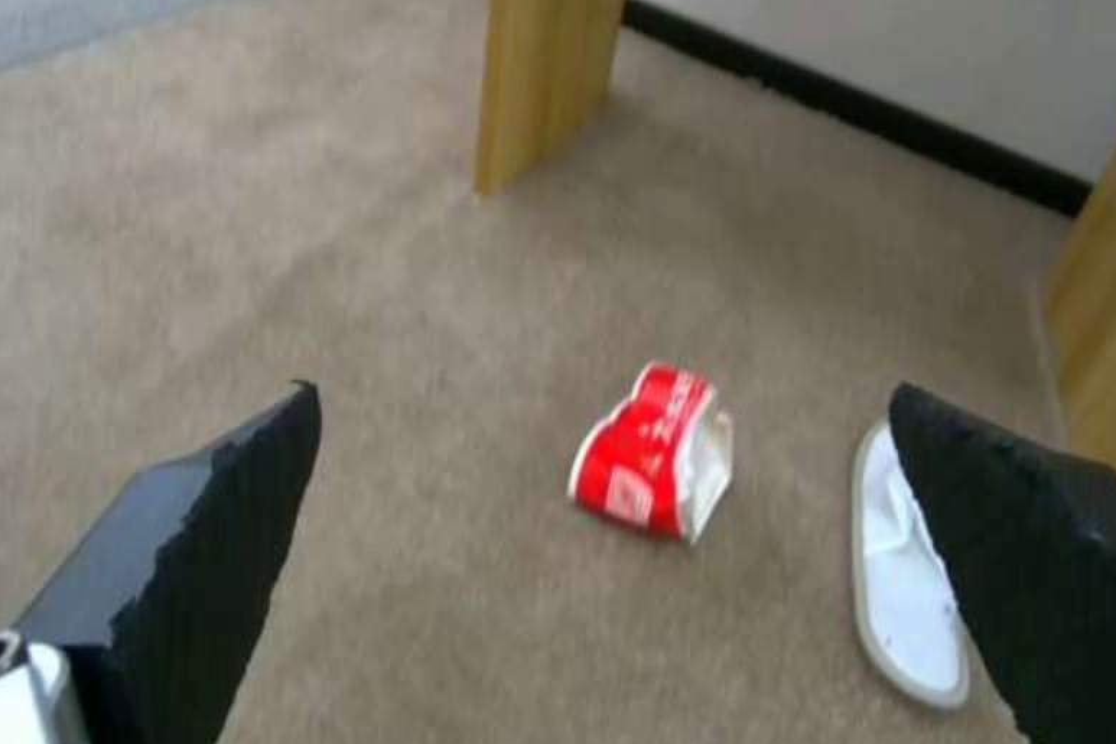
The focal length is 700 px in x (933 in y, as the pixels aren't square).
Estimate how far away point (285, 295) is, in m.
0.664
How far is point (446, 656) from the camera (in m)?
0.461
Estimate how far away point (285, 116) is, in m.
0.882
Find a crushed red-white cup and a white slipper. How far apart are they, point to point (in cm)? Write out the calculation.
Crushed red-white cup: at (650, 471), depth ≈ 54.7 cm
White slipper: at (910, 588), depth ≈ 53.2 cm
Difference across the image ≈ 20.9 cm
Depth difference = 54.7 − 53.2 = 1.5 cm
Total distance = √(difference across the image² + depth difference²) = √(20.9² + 1.5²) = 21.0 cm
